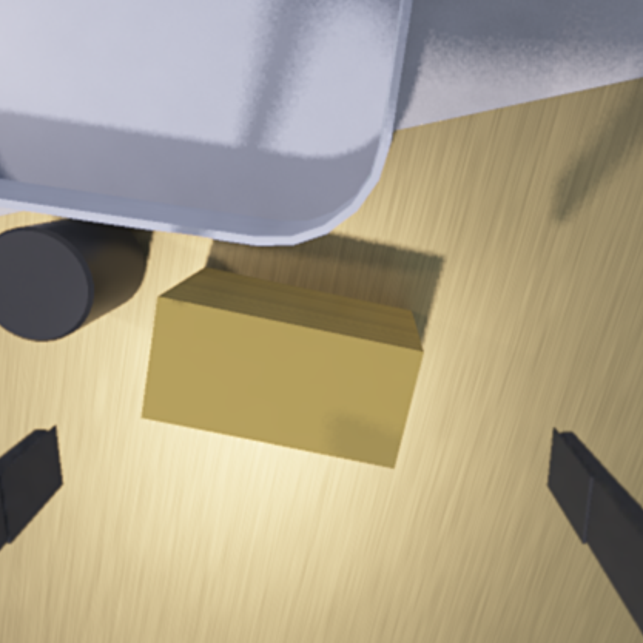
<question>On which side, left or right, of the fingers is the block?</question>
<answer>left</answer>
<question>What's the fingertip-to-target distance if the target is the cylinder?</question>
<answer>10.9 cm</answer>
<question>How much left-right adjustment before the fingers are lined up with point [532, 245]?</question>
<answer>right: 8.1 cm</answer>
